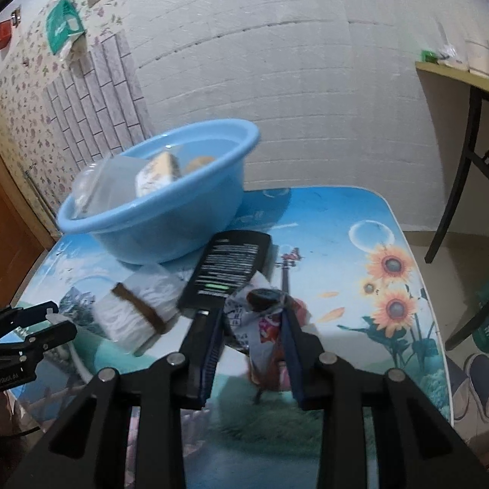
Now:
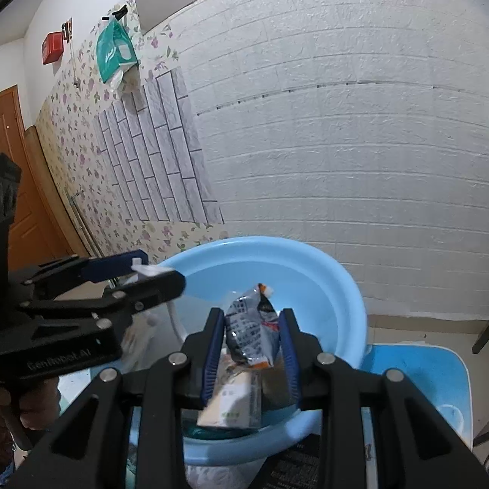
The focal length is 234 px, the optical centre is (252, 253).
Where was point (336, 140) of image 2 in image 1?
[261, 71]
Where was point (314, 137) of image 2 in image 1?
[241, 71]
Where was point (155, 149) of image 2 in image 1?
[102, 105]
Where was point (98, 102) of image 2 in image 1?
[46, 74]
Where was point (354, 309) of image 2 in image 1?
[250, 130]
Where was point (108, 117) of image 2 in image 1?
[56, 87]
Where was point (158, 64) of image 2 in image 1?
[103, 30]
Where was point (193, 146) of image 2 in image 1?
[136, 96]
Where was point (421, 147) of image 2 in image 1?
[339, 70]
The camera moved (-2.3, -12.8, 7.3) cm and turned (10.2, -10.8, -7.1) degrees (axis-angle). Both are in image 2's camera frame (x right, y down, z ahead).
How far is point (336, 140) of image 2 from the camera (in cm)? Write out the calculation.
Match in image 1: (261, 71)
Lens distortion: too large to triangulate
Depth by eye ≈ 51.8 cm
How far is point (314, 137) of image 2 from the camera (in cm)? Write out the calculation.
Match in image 1: (241, 71)
Lens distortion: too large to triangulate
Depth by eye ≈ 53.8 cm
